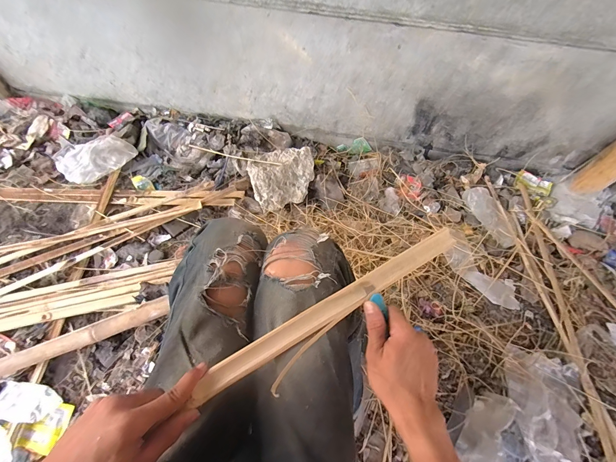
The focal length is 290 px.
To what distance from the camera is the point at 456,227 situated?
0.970m

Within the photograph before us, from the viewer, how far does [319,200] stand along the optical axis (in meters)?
1.002

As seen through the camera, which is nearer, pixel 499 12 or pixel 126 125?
pixel 499 12

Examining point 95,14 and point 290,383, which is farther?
point 95,14

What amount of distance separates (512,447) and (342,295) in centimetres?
64.2

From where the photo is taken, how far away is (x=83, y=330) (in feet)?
2.417

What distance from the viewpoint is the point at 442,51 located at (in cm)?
79.0

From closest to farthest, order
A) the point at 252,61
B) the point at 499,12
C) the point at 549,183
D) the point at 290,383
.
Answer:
the point at 290,383 → the point at 499,12 → the point at 252,61 → the point at 549,183

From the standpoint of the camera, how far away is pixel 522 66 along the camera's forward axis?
0.789 meters

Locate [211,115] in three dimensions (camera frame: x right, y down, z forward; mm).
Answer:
(-361, -432, 1090)

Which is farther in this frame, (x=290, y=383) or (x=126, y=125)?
(x=126, y=125)

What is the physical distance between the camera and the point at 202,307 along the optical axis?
0.372m

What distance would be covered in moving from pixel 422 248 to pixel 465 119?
73.5 centimetres

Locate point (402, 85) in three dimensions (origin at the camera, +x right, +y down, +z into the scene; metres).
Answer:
(0.289, -0.445, 0.891)

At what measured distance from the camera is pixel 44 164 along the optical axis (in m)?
1.020

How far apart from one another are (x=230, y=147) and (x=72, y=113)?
25.36 inches

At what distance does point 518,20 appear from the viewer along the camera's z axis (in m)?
0.704

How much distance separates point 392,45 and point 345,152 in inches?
15.16

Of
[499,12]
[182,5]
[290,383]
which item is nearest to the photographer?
[290,383]

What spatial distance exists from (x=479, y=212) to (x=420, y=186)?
209 millimetres

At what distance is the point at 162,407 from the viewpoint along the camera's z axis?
29.4 centimetres

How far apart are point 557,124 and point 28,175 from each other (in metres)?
1.729

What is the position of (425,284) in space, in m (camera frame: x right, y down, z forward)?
(0.350, 0.158, 0.865)
